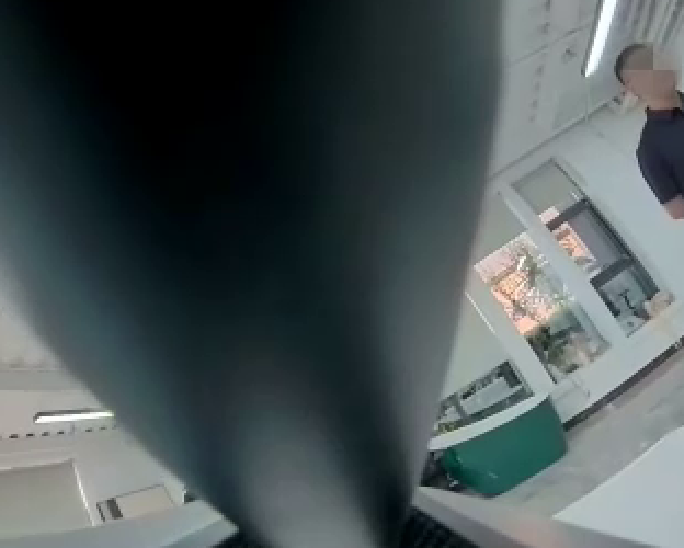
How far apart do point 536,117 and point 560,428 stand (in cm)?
319.5

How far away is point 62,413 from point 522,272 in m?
5.02

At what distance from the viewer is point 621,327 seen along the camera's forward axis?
2.72m

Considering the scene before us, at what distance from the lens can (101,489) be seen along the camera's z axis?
3.36 meters

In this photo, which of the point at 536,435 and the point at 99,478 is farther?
the point at 99,478

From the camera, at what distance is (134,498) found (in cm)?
348.9

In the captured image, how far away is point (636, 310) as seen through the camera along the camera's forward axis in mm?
2773

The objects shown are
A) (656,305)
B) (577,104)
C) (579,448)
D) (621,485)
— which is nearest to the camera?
(621,485)

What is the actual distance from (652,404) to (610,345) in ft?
3.14

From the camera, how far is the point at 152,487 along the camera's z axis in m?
3.77

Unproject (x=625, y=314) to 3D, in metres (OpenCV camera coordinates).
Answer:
(3.033, 0.335, 2.824)

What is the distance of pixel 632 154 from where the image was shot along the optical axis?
9.818ft

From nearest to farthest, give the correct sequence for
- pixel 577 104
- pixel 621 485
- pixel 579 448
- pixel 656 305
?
pixel 621 485, pixel 579 448, pixel 656 305, pixel 577 104

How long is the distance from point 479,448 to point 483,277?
1.86 meters

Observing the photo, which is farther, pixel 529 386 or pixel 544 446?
pixel 529 386

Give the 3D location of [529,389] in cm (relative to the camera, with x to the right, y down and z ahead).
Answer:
(200.2, 117.9, 304.1)

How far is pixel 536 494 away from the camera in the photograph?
6.014 ft

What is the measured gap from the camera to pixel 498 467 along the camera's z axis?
222.4 cm

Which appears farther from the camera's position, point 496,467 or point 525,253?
point 525,253

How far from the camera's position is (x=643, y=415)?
1.82 metres

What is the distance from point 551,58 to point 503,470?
3613 mm

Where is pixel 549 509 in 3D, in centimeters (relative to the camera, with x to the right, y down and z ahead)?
(133.1, 145.9, 153.4)

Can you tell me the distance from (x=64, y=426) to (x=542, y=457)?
5572mm
